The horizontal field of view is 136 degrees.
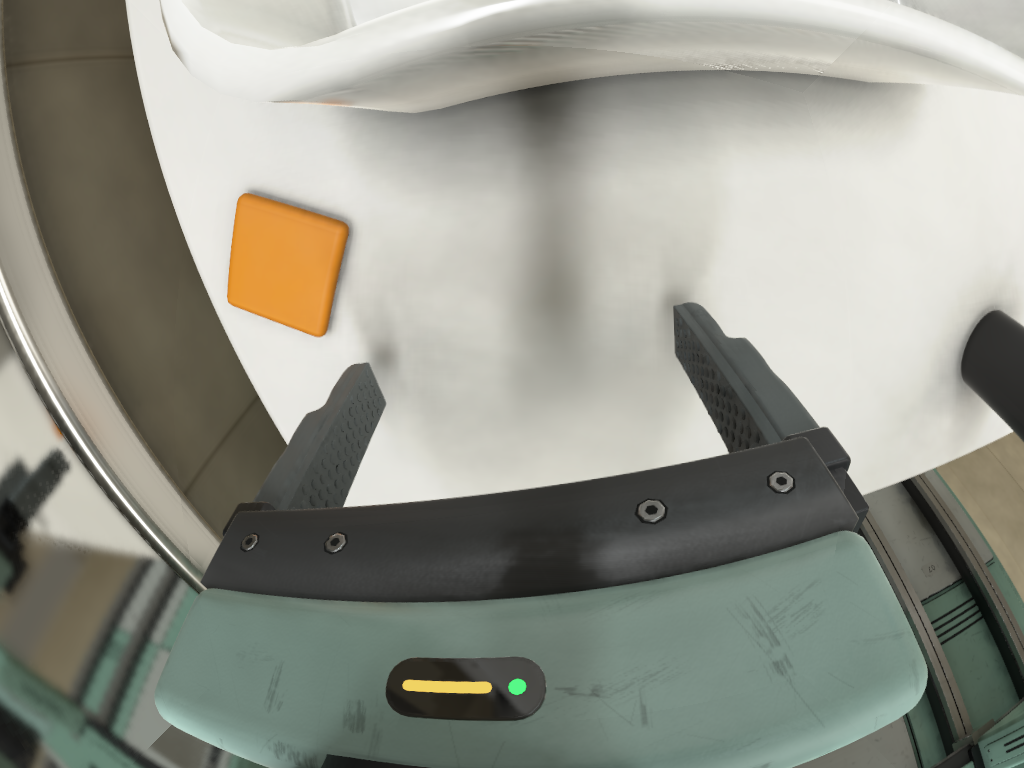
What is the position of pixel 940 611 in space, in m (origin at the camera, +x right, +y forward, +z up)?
(0.542, 0.293, -0.288)

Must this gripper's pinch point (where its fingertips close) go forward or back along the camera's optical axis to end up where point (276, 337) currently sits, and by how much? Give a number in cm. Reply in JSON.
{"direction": "forward", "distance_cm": 2.4}

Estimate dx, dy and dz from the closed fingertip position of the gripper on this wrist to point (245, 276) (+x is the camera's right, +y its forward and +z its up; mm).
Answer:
(-114, 0, 35)

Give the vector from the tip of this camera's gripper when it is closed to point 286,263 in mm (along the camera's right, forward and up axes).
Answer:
(-92, -3, 38)

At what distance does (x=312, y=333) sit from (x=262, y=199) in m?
0.06

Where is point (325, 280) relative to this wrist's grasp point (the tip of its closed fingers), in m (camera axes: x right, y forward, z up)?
(-0.075, 0.001, 0.030)

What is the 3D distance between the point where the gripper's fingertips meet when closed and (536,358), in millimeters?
27

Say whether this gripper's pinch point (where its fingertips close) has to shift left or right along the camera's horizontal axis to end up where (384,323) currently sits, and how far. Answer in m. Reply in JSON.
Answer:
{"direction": "left", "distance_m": 0.056}

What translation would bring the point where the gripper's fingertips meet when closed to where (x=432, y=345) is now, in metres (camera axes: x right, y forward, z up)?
(-0.036, 0.025, 0.006)

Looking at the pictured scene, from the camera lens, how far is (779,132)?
12.1cm

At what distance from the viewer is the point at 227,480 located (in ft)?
0.86

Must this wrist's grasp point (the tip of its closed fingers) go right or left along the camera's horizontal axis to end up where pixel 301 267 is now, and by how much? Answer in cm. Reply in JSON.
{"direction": "left", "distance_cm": 8.5}

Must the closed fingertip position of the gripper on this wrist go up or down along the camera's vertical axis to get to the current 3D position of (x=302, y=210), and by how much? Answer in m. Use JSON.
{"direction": "up", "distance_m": 0.056}

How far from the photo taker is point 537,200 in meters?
0.14

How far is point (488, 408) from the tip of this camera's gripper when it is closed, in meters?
0.05

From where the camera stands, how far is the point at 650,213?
0.472 feet

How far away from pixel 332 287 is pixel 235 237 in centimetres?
4.9

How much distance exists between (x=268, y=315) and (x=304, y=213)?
4.8 centimetres

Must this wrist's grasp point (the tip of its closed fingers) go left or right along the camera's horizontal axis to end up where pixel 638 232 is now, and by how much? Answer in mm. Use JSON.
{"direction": "right", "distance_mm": 44}

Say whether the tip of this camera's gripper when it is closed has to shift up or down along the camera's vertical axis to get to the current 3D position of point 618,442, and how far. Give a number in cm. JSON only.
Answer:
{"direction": "down", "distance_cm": 3.8}
